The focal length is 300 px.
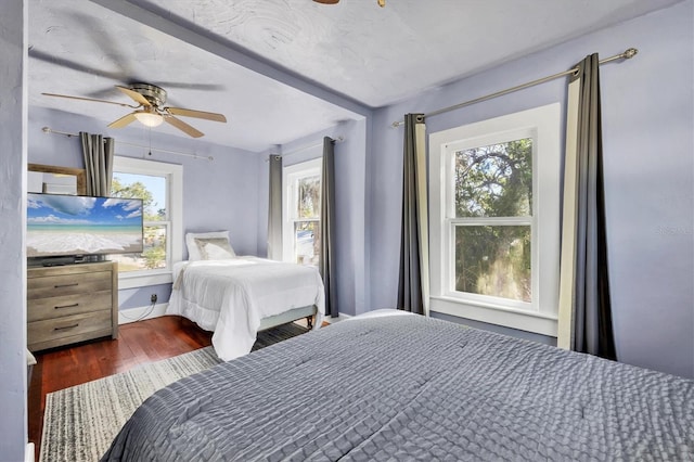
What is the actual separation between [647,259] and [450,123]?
1654 mm

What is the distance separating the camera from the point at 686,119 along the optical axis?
5.34 ft

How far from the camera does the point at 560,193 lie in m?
2.04

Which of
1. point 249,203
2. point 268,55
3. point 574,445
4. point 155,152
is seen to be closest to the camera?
point 574,445

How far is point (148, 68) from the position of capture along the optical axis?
2.32m

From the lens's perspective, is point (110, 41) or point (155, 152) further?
point (155, 152)

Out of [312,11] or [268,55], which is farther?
[268,55]

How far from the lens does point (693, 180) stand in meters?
1.62

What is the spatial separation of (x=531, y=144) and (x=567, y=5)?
33.2 inches

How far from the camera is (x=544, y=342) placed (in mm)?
2098

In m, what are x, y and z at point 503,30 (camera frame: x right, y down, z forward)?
(1.01, -1.29, 1.90)

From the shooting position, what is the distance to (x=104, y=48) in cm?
203

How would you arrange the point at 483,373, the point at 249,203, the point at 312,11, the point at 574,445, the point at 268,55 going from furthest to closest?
the point at 249,203, the point at 268,55, the point at 312,11, the point at 483,373, the point at 574,445

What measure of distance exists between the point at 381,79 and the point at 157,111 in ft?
6.53

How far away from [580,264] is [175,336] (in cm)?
372

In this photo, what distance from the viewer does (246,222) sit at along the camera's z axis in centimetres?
479

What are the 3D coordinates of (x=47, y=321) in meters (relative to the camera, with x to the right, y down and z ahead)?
(-2.79, 0.84, 2.75)

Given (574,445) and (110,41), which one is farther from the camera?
(110,41)

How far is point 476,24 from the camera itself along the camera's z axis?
6.02 feet

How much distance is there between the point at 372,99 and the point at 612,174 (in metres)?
2.02

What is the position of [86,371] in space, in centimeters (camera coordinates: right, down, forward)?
(-214, 115, 242)

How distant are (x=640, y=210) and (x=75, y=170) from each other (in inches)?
196

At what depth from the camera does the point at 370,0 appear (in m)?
1.62
